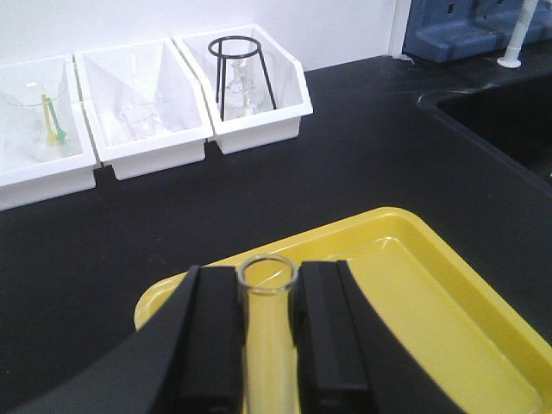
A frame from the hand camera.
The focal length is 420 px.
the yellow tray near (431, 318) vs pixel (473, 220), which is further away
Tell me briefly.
Probably pixel (473, 220).
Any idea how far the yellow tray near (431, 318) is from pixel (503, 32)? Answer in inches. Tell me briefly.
Looks like 28.6 inches.
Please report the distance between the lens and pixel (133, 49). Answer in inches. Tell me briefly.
It's about 27.8 inches away.
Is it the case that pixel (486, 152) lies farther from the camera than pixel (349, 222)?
Yes.
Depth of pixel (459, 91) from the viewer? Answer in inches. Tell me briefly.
I'd estimate 31.5 inches.
